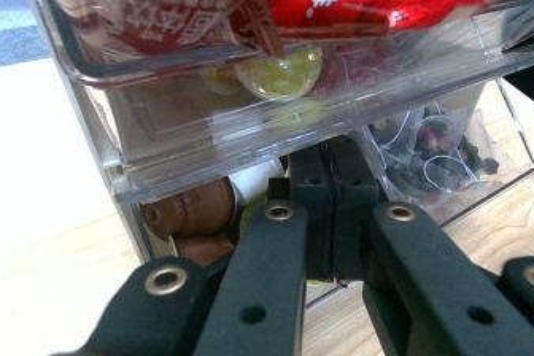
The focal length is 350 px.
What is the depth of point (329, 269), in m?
0.09
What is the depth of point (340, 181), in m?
0.09
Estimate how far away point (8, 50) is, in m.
1.23
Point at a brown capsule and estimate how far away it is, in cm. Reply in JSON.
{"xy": [193, 213], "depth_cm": 17.4}
